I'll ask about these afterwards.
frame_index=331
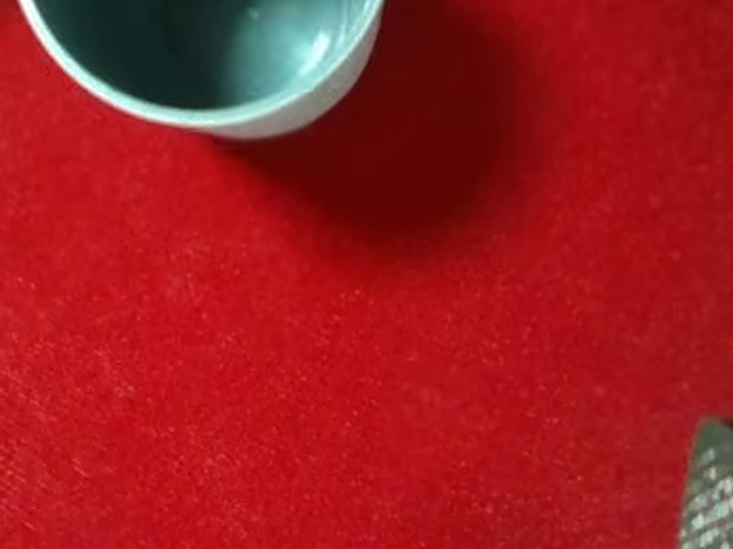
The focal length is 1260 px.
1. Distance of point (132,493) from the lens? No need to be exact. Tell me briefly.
From the lens, point (132,493) is about 330 mm away.
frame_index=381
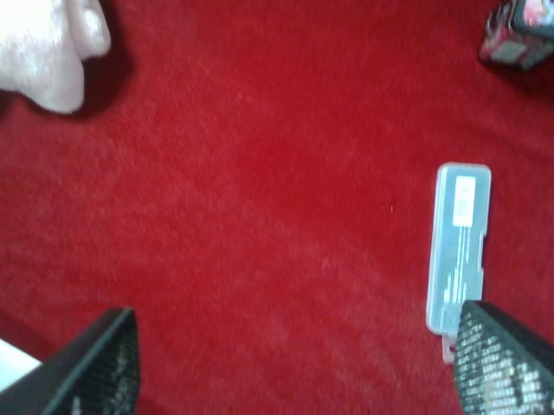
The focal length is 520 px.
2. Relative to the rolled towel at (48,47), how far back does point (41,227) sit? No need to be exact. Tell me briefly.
With the rolled towel at (48,47) set to zero depth, point (41,227) sits at 57 mm.
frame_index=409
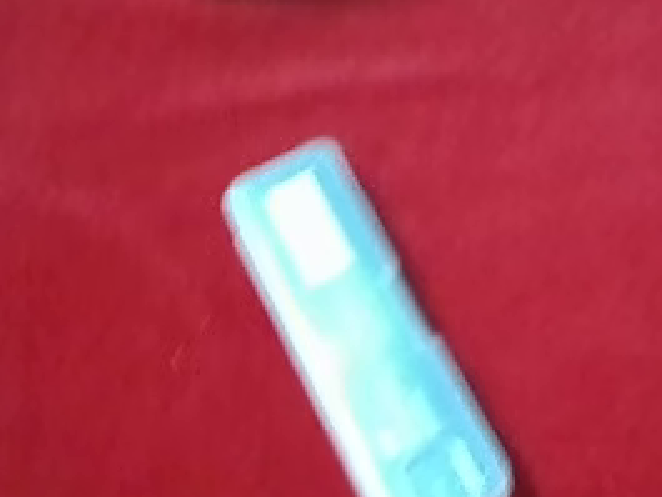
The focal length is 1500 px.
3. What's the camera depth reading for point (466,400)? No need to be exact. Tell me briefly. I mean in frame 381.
The distance between the lens and point (466,400) is 117 mm.
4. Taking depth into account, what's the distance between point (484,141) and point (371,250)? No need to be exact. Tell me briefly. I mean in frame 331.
The estimated distance from point (371,250) to point (484,141) is 40 mm.
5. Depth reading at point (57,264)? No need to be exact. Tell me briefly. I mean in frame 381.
In camera coordinates, point (57,264) has a depth of 412 mm.
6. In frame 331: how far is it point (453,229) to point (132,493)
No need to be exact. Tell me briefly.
As the crow flies, point (453,229) to point (132,493) is 108 mm.
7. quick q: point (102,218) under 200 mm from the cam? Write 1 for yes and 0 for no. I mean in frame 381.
0
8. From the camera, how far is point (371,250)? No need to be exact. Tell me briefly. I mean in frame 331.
Relative to the camera, point (371,250) sits at a depth of 327 mm.
